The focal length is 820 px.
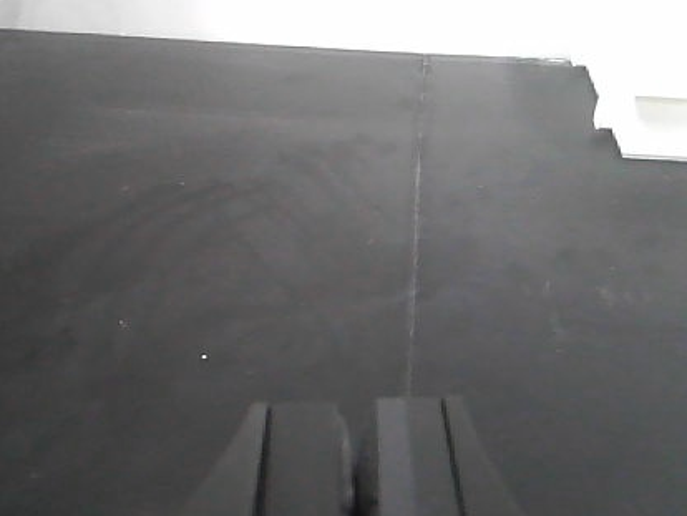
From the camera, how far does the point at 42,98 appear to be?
0.628 m

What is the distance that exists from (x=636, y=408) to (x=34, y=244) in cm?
31.9

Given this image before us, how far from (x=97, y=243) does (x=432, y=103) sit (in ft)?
0.973

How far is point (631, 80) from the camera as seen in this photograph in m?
0.523

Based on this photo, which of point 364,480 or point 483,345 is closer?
point 364,480

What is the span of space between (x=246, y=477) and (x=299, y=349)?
284 mm

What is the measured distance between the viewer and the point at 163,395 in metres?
0.348

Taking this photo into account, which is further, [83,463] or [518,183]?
[518,183]

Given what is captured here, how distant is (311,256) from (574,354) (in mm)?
149

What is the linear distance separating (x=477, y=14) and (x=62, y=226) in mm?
427

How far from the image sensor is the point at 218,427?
333mm

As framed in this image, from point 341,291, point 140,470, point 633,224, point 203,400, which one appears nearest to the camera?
point 140,470

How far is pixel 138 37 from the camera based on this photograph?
2.478ft

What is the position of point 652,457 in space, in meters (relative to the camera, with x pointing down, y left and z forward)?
(0.079, -0.122, 0.323)

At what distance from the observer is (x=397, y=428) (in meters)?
0.102

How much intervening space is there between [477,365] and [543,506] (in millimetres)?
81

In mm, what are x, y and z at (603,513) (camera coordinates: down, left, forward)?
(93, -95, 299)

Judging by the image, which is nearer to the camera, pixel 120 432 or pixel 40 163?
pixel 120 432

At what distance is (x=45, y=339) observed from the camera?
14.97 inches

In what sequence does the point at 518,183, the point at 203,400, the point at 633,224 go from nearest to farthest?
the point at 203,400, the point at 633,224, the point at 518,183

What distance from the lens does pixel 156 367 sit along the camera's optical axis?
1.196ft

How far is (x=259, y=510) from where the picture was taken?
89 millimetres

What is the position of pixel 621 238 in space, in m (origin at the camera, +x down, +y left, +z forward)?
(-0.011, -0.159, 0.467)
